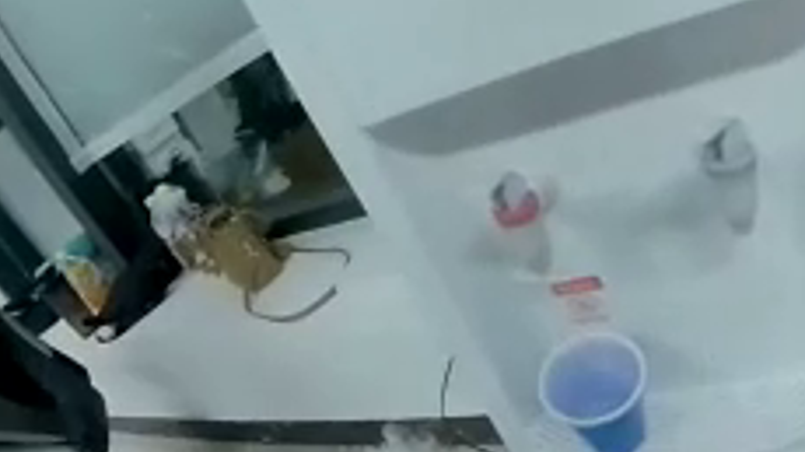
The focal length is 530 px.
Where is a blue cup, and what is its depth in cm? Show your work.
Location: (596, 376)
Opposite edges: (540, 395), (642, 395)
Apparent size = 642 - 540 = 102 px
Real size ≈ 7.0 cm
Depth = focal length × real size / apparent size = 530 × 7.0 / 102 = 36.4 cm
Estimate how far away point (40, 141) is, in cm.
127.1
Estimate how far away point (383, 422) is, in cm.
102.9
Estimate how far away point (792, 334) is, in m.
0.303
